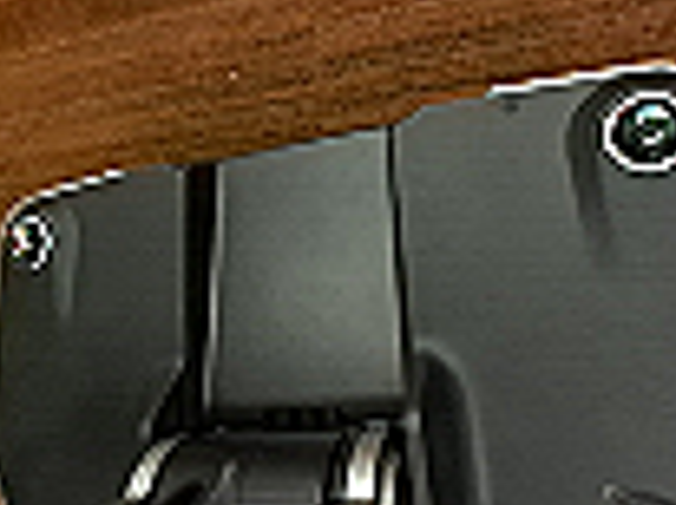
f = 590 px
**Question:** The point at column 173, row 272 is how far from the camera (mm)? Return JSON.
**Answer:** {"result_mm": 507}

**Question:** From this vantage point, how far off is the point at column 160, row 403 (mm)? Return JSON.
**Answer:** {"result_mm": 491}

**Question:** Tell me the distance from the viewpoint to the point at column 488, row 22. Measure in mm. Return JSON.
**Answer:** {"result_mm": 704}

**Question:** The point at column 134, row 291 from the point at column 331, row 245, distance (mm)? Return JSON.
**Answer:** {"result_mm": 182}

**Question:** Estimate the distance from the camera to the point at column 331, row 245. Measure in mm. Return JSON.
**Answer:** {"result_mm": 477}

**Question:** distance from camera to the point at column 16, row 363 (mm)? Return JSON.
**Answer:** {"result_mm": 552}

